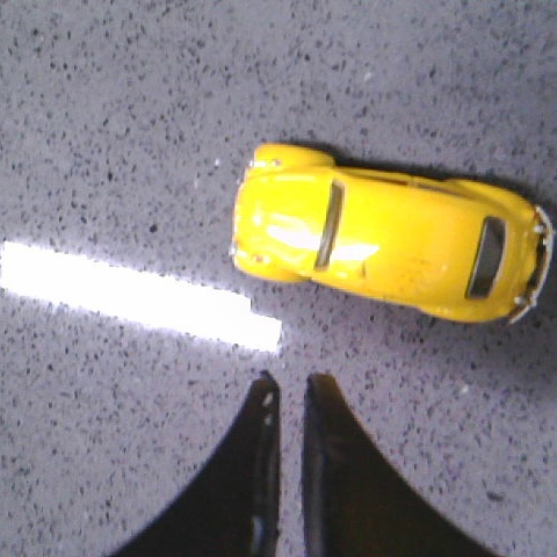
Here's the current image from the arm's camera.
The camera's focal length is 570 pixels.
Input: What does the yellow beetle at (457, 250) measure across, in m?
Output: Best guess: 0.041 m.
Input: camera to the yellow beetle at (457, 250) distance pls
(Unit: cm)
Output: The camera is 17.6 cm from the yellow beetle at (457, 250).
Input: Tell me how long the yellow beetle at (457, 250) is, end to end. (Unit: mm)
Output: I'd say 108 mm.
